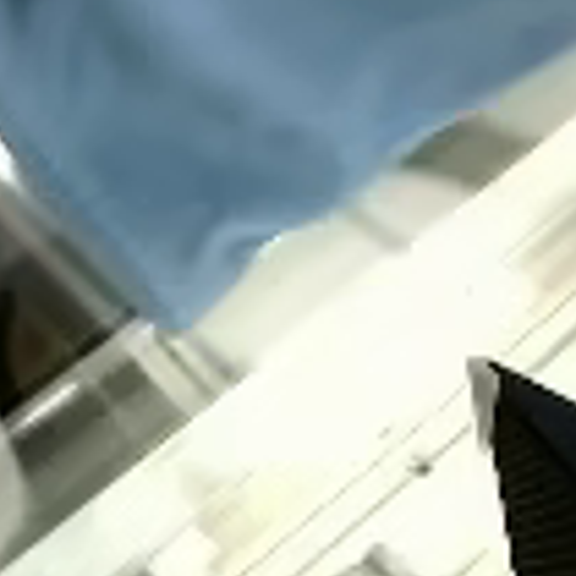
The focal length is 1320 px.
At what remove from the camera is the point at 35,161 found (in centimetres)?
29.4

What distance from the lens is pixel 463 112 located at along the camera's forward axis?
0.391 meters

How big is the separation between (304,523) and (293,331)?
8.1cm

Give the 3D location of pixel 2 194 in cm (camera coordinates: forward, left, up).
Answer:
(29.4, 6.4, 2.1)

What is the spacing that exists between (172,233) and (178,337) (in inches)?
1.27

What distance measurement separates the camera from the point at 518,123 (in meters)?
0.399

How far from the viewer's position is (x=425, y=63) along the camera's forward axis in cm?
36.7

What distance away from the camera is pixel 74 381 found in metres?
0.341

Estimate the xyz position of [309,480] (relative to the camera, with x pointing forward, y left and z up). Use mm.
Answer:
(411, -7, -59)

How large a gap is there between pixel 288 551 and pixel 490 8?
17.8 cm

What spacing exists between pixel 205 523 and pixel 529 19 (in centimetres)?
17.5

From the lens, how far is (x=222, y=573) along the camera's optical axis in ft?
1.345

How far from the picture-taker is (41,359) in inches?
13.18

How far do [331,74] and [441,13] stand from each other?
0.132 feet

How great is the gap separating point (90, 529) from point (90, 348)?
0.050m

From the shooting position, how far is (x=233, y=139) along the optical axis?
333 mm

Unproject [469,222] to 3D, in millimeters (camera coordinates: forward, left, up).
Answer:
(392, -53, 19)

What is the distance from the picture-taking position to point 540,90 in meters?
0.405
